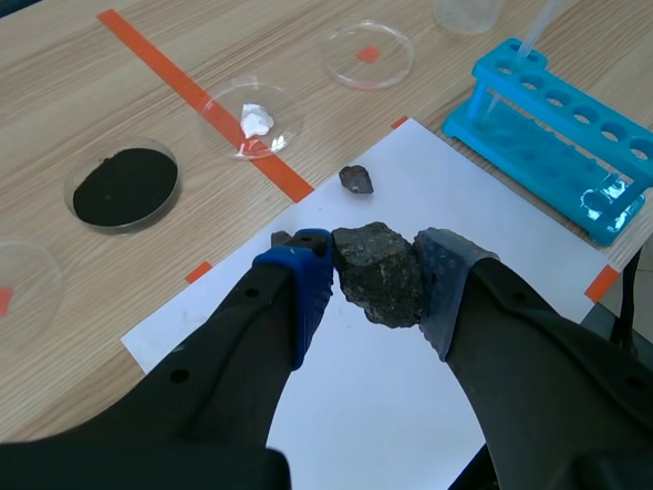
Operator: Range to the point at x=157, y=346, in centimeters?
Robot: The camera is 29.0 cm from the point at x=157, y=346.
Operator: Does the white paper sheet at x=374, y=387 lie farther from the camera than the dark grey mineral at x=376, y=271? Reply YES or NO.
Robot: YES
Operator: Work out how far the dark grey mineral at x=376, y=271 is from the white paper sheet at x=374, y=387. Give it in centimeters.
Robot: Best guess: 15.9 cm.
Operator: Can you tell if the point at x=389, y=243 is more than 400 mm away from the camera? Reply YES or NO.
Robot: NO
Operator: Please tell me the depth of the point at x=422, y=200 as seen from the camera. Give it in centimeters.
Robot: It's about 34.9 cm away.
